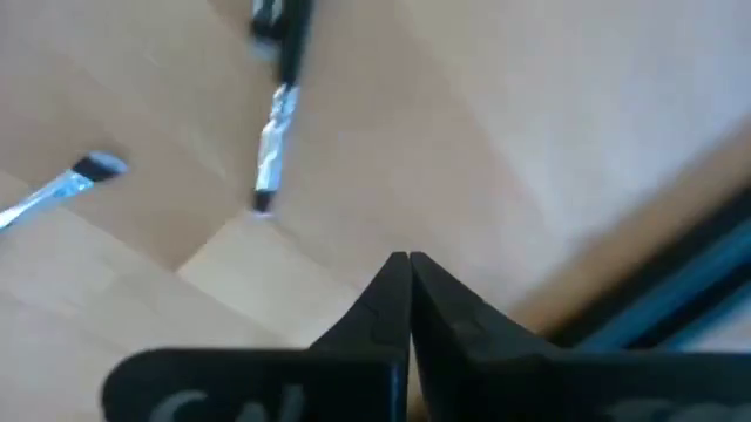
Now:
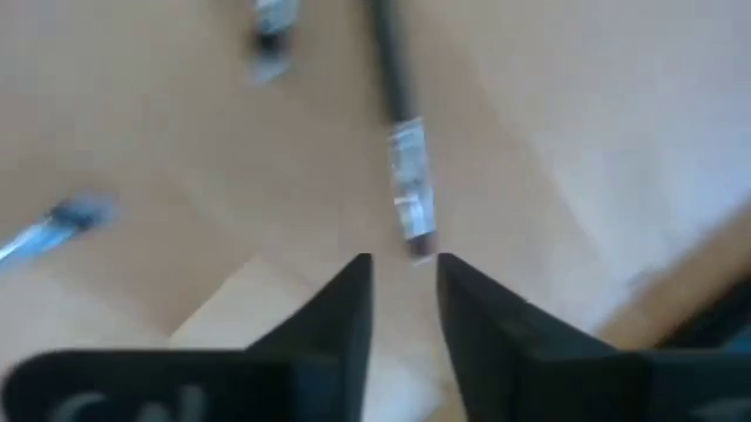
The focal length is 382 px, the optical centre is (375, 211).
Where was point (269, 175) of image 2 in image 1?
[256, 138]
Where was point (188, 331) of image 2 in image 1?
[188, 270]
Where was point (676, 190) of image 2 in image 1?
[610, 160]
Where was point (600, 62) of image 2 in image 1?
[542, 47]
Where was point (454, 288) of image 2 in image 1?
on the gripper
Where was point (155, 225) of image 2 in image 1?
[160, 179]
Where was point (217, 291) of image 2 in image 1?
[213, 237]
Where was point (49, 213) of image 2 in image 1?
[70, 167]
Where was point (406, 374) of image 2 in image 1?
hidden
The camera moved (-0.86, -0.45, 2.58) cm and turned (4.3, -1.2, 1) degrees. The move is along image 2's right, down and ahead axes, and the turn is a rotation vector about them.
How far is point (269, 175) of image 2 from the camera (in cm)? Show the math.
Match in image 1: (256, 138)
Lens distortion: small
Without the rotation = (256, 138) rotated by (-4.3, 1.2, -1) degrees = (265, 170)
Shift in y = 170 - 175 = -5 px, too small to triangulate
Depth ~ 12.8 cm
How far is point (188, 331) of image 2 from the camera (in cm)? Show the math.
Match in image 1: (188, 270)
Lens distortion: small
Without the rotation = (188, 270) rotated by (-4.3, 1.2, -1) degrees = (196, 302)
Shift in y = 302 - 331 = -29 px
Pixels from centre = 302 - 211 = 91 px
Depth = (focal length * move down - pixels from centre * move ahead) / shift = (382 * (-0.45) - 91 * 2.58) / (-29) = (-171.9 - 234.78) / (-29) = -406.68 / (-29) = 14.0 cm
